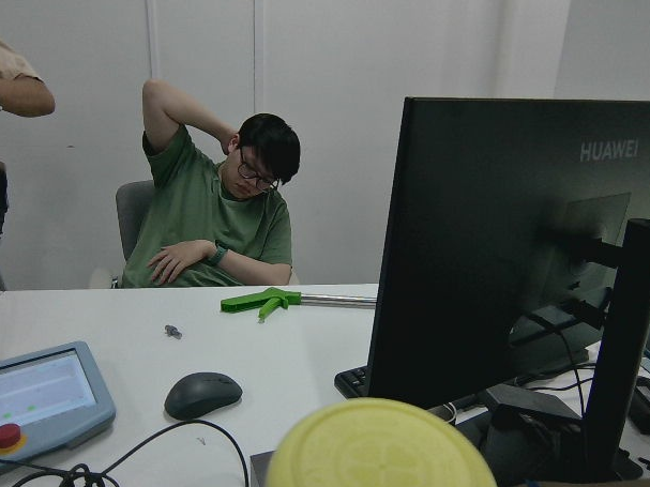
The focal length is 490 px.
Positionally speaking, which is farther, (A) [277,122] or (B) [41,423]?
(A) [277,122]

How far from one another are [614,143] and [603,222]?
86 mm

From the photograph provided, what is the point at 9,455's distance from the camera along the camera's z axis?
0.572 m

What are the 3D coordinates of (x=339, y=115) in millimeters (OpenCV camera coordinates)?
(67, -574, 2214)

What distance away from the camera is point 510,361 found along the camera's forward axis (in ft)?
1.847

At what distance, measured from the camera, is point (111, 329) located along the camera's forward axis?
902 mm

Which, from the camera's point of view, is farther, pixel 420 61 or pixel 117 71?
pixel 420 61

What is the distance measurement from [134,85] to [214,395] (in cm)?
172.3

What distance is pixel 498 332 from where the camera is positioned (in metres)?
0.529

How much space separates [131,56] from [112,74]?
0.106 metres

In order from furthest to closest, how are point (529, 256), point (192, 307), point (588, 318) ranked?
point (192, 307) > point (588, 318) > point (529, 256)

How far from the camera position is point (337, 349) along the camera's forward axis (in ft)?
2.847

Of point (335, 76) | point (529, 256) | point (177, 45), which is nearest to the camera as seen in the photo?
point (529, 256)

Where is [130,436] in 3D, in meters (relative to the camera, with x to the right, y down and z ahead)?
(-0.257, 0.255, 0.652)

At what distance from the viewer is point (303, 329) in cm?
92.8

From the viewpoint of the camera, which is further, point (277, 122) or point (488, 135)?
point (277, 122)

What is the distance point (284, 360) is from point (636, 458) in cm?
51.9

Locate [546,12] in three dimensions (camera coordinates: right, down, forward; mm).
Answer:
(729, -761, 1630)

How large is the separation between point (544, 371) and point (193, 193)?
1.045m

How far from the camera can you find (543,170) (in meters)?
0.467

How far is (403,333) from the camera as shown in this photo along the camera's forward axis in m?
0.462

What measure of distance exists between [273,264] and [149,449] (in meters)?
0.837

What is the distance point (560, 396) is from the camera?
748 millimetres
